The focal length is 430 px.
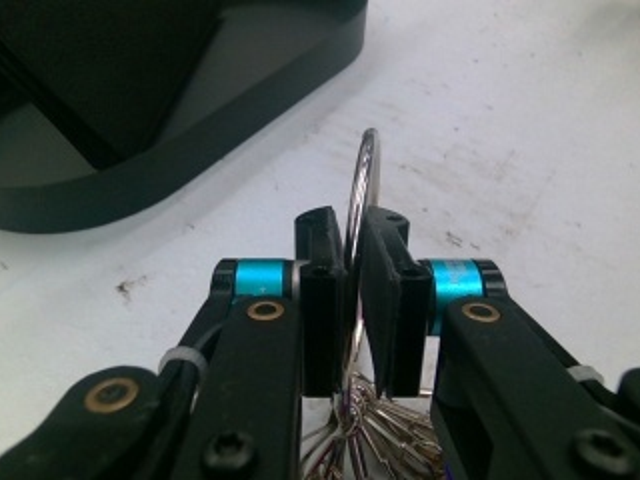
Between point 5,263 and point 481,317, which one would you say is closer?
point 481,317

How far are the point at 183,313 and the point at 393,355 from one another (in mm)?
109

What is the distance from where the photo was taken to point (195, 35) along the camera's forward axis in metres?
0.29

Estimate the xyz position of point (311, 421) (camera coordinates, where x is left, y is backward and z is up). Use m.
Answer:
(0.003, -0.135, -0.056)

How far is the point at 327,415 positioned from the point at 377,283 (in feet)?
0.21

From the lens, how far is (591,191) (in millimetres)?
218

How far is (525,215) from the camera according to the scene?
0.21m

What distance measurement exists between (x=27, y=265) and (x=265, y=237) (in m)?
0.10

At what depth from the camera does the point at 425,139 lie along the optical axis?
24.2 centimetres

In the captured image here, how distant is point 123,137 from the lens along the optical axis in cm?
21.5

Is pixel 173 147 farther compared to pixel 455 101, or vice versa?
pixel 455 101

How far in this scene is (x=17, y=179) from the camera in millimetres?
215

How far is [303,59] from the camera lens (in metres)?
0.25

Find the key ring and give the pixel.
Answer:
[365, 189]

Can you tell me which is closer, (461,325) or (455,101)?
(461,325)

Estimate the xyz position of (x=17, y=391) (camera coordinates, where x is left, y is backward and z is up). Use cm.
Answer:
(10.6, -14.8, -5.3)

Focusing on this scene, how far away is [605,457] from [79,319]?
174mm

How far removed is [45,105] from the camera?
187 millimetres
